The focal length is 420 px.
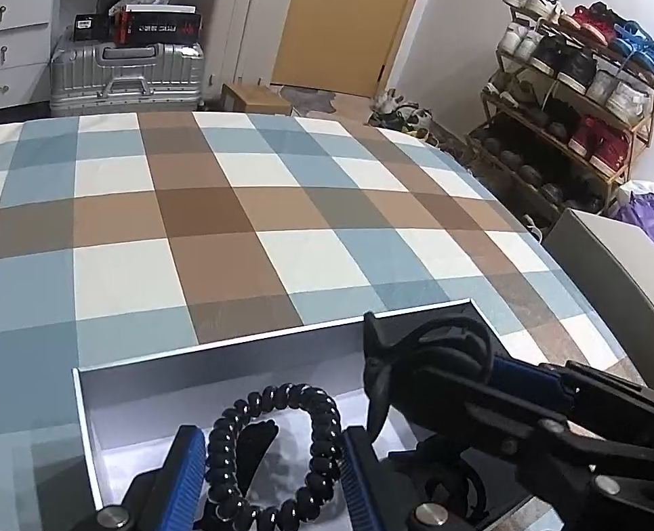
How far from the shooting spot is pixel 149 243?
0.254 metres

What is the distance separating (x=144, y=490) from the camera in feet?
0.243

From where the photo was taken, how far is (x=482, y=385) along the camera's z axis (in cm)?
11.5

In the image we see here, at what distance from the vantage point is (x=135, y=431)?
14.4 cm

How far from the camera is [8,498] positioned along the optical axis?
113mm

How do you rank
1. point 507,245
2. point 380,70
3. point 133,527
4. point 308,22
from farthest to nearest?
point 380,70 → point 308,22 → point 507,245 → point 133,527

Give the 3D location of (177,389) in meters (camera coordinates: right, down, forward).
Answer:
(-0.054, 0.044, 0.139)

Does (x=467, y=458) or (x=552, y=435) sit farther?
(x=467, y=458)

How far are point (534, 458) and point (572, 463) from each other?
1.2 cm

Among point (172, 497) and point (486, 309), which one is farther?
point (486, 309)

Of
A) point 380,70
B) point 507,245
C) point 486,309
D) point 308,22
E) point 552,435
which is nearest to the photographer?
point 552,435

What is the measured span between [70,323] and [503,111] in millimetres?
1641

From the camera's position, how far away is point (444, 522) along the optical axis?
0.069 metres

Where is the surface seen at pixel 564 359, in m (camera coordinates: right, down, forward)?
(0.202, 0.069, 0.305)

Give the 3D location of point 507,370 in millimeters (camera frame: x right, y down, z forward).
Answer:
(73, 39, 151)

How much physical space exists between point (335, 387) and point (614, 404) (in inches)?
5.11

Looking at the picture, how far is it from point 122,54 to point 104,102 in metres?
0.159

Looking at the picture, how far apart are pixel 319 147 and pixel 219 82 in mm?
1150

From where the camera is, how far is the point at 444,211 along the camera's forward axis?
42.5cm

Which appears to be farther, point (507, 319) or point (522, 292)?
point (522, 292)

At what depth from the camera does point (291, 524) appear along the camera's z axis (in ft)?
0.350

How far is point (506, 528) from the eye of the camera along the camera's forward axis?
0.176m

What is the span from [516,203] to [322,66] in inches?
49.01
